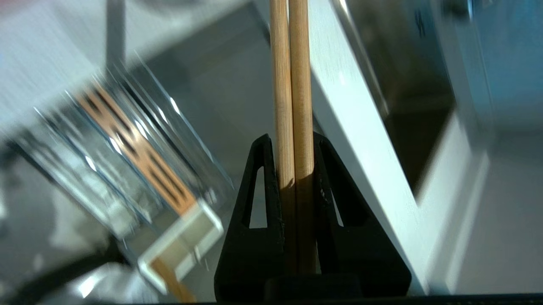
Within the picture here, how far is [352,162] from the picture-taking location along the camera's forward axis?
462 mm

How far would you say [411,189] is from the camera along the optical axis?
1.985 feet

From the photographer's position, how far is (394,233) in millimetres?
511

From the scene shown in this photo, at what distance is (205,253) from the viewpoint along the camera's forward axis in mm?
580

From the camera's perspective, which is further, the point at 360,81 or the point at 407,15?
the point at 407,15

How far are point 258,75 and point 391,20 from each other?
513 mm

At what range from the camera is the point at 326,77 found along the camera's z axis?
0.413 metres

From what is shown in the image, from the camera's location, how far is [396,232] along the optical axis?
52.1cm

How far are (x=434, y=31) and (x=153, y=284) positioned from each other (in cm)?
91.0

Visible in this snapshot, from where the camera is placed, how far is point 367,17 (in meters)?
0.766

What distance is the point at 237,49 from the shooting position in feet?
1.479

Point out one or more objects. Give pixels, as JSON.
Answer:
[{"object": "wooden chopsticks", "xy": [292, 84]}, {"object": "pull-out dish rack", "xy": [127, 140]}]

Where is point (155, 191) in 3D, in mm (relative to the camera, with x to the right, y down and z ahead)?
(-231, 69, 549)

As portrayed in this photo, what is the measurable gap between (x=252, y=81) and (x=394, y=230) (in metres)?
0.381

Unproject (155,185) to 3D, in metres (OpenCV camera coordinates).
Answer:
(-0.229, 0.056, 0.548)

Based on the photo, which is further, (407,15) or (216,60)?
(407,15)

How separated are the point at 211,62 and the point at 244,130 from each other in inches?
5.86
